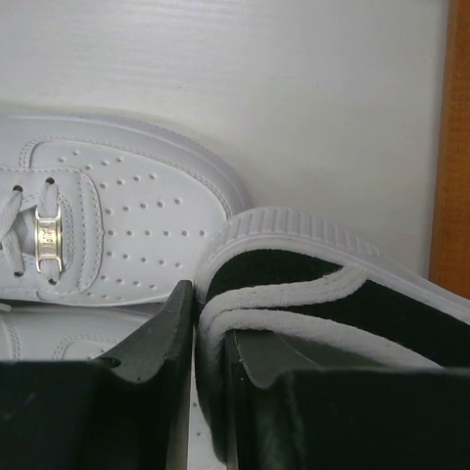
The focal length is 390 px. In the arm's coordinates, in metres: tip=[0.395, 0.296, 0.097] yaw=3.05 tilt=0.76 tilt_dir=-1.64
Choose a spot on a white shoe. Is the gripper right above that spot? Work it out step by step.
White shoe: pixel (44, 332)
Spot straight below the gripper: (207, 290)
Gap right in the image: about -0.079 m
Gap up in the image: about -0.029 m
Image right, in the arm's axes = (cos(yaw), sin(yaw)) = (cos(3.05), sin(3.05)) = (-0.996, 0.091)
Image up, in the arm's axes = (-sin(yaw), cos(yaw)) = (-0.091, -0.996)
Move = gap right * image right + gap up * image up = -0.079 * (-0.996, 0.091) + (-0.029) * (-0.091, -0.996) = (0.081, 0.022) m
Target = tip + move = (0.395, 0.296) + (0.081, 0.022) = (0.476, 0.318) m
Length of the move = sqrt(0.081^2 + 0.022^2) = 0.084 m
Lined up (within 0.02 m)? 0.084 >= 0.02, so no
